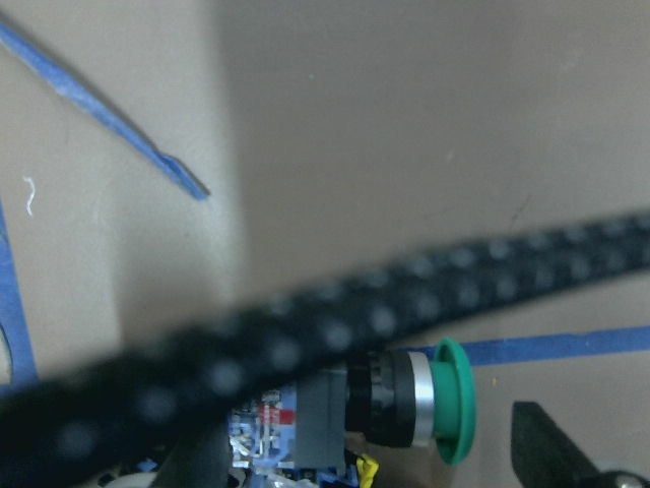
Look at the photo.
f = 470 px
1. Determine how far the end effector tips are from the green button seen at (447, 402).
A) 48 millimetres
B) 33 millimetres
B
